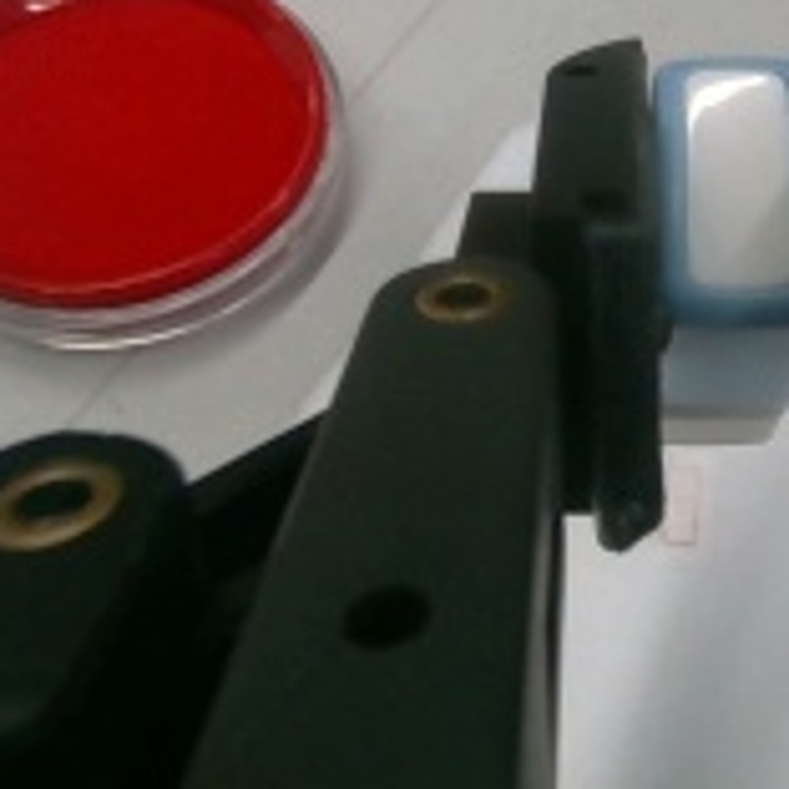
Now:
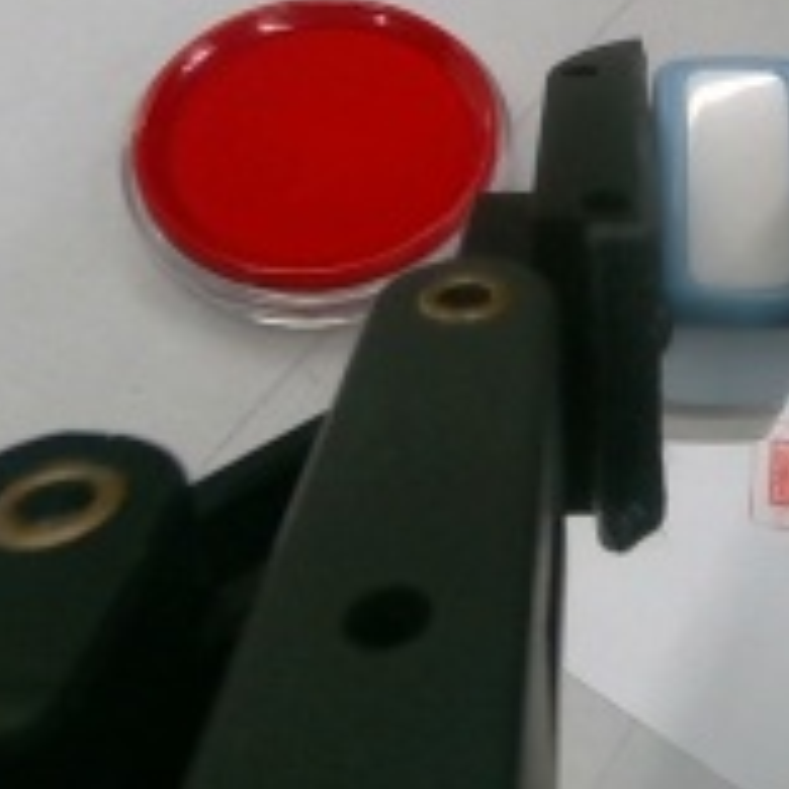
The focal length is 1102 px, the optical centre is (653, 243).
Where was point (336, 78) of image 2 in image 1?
[133, 56]
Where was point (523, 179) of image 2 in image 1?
[363, 162]
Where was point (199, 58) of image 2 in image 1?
out of view
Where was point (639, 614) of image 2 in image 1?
hidden
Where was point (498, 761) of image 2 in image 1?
on the gripper
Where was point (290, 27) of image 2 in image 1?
out of view
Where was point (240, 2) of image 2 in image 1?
out of view
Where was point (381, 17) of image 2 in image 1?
out of view
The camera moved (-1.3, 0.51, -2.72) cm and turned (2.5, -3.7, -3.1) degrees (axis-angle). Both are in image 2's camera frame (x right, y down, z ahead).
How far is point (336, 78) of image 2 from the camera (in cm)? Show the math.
Same point in image 1: (133, 56)
Lens distortion: small
With the camera's turn undone = (133, 56) rotated by (-2.5, 3.7, 3.1) degrees = (230, 85)
Shift in x = 230 - 336 = -106 px
Pixels from centre = 230 - 653 = -423 px
Depth = (focal length * move right - pixels from centre * move ahead) / shift = (1102 * (-1.3) - (-423) * (-2.72)) / (-106) = (-1432.6 - 1150.56) / (-106) = -2583.16 / (-106) = 24.4 cm
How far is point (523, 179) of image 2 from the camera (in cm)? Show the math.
Same point in image 1: (363, 162)
Lens distortion: small
With the camera's turn undone = (363, 162) rotated by (-2.5, 3.7, 3.1) degrees = (442, 198)
Shift in x = 442 - 523 = -81 px
Pixels from centre = 442 - 653 = -211 px
Depth = (focal length * move right - pixels from centre * move ahead) / shift = (1102 * (-1.3) - (-211) * (-2.72)) / (-81) = (-1432.6 - 573.92) / (-81) = -2006.52 / (-81) = 24.8 cm
